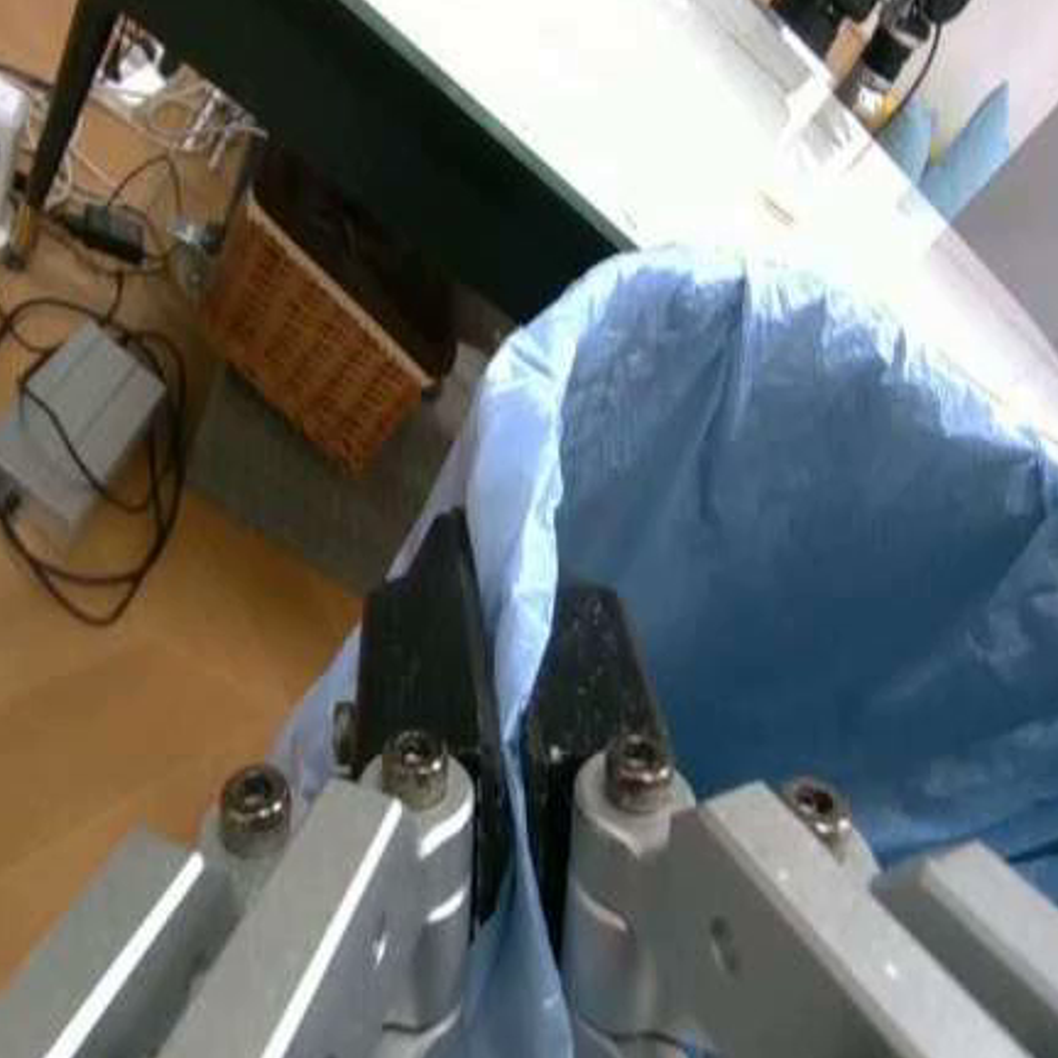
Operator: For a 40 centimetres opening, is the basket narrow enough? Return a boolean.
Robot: true
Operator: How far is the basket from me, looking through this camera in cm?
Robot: 103.8 centimetres
